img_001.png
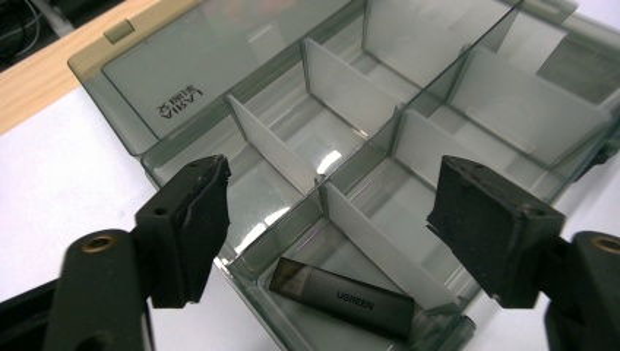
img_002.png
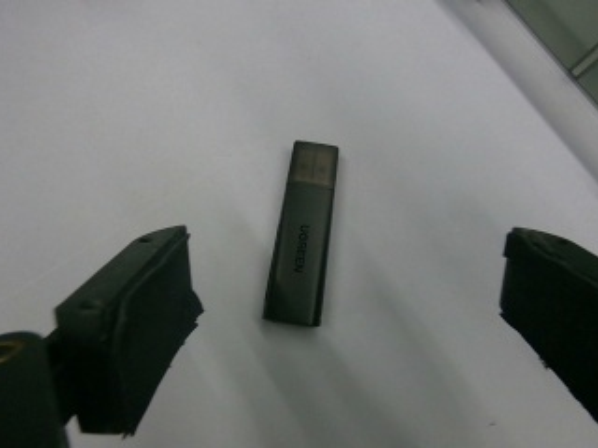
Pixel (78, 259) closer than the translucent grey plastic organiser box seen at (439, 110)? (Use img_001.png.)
Yes.
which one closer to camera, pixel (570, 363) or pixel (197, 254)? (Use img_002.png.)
Pixel (570, 363).
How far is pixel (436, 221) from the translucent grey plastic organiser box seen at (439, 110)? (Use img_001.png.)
10.3cm.
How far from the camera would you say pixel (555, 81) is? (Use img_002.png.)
15.4cm.
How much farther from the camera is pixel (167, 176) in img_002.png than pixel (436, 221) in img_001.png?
4.3cm.
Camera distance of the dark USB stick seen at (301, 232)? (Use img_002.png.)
13.1cm.
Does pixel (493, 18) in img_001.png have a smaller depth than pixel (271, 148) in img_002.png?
No.
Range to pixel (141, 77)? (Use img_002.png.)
15.2cm.
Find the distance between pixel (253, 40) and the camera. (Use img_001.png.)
22.4cm.
